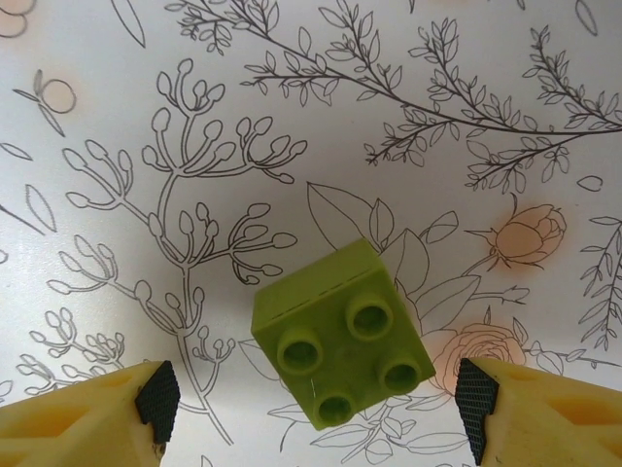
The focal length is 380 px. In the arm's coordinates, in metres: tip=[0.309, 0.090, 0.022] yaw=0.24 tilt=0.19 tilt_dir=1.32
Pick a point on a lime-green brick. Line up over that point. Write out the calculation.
Lime-green brick: pixel (333, 328)
Going straight down, the gripper lands at: (318, 377)
Gap right in the image: about 0.003 m
Gap up in the image: about 0.019 m
Image right, in the arm's axes = (cos(yaw), sin(yaw)) = (cos(0.24), sin(0.24)) = (0.971, 0.238)
Image up, in the arm's axes = (-sin(yaw), cos(yaw)) = (-0.238, 0.971)
Move = gap right * image right + gap up * image up = 0.003 * (0.971, 0.238) + 0.019 * (-0.238, 0.971) = (-0.002, 0.019) m
New position = tip + move = (0.309, 0.090) + (-0.002, 0.019) = (0.307, 0.109) m
Distance to move = sqrt((-0.002)^2 + 0.019^2) = 0.019 m
Lined up already (within 0.02 m)? 0.019 < 0.02, so yes
